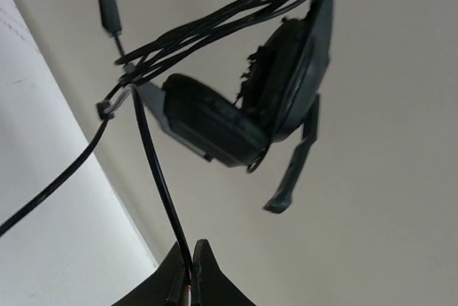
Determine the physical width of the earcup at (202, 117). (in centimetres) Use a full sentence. Edge to edge, the earcup at (202, 117) spans 4.0 cm.
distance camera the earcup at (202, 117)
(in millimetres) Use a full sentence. The depth of the earcup at (202, 117) is 234 mm.
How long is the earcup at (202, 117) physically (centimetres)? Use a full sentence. The actual length of the earcup at (202, 117) is close to 7.6 cm.
